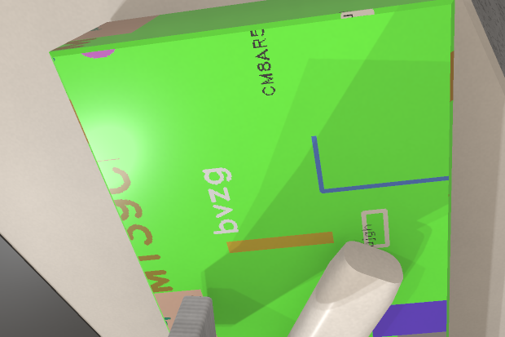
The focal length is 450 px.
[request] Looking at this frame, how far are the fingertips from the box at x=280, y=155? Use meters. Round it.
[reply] 0.05 meters
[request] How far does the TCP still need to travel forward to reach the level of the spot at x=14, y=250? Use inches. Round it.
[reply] 1 inch
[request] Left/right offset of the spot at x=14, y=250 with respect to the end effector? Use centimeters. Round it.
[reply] 10 centimeters left
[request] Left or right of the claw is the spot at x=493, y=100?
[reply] right
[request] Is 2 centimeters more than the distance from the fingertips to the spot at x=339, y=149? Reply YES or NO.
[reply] NO
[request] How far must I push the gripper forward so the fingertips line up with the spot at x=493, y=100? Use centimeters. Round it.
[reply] 3 centimeters
